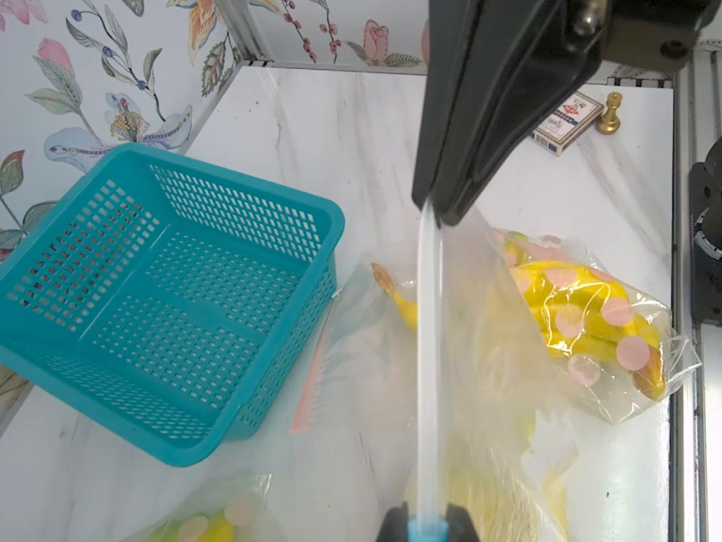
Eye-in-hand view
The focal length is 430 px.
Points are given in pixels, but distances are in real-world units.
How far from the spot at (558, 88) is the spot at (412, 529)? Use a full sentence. The Euclidean distance from the spot at (412, 529) to the spot at (558, 88) measures 11.5 cm.
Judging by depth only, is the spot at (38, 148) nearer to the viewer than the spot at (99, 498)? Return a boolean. False
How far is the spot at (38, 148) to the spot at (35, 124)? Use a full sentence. A straight line from the spot at (38, 148) to the spot at (35, 124) would be 2.5 cm long.
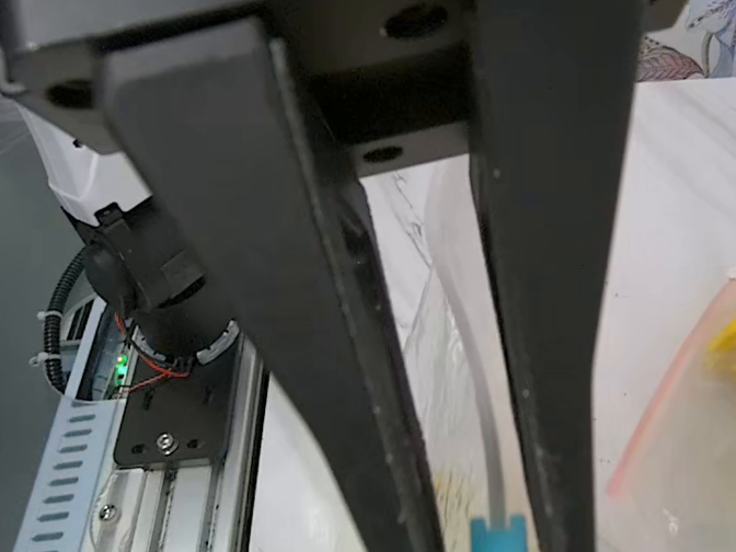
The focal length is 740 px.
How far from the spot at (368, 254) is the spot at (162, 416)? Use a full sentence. The Euclidean distance from the spot at (162, 416) to the spot at (368, 254) measures 46.7 cm.
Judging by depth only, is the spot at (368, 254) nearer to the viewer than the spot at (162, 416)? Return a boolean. True
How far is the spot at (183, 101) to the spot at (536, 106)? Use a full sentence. A straight line from the spot at (183, 101) to the spot at (536, 106) would be 3.7 cm long.
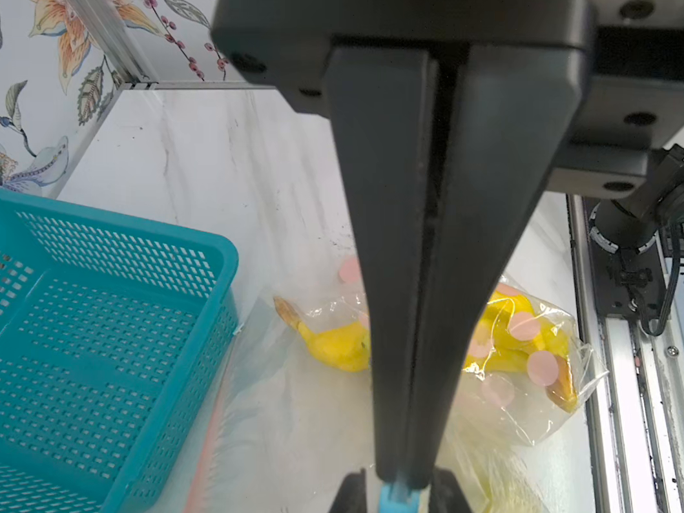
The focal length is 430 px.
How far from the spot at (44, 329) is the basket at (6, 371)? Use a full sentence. The Euclidean distance from the basket at (6, 371) to the spot at (44, 329) measures 5.2 cm.
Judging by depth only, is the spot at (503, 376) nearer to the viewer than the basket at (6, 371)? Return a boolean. True
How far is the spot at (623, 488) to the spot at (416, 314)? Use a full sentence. A straight line from the spot at (623, 488) to the spot at (416, 314) would be 40.3 cm long.
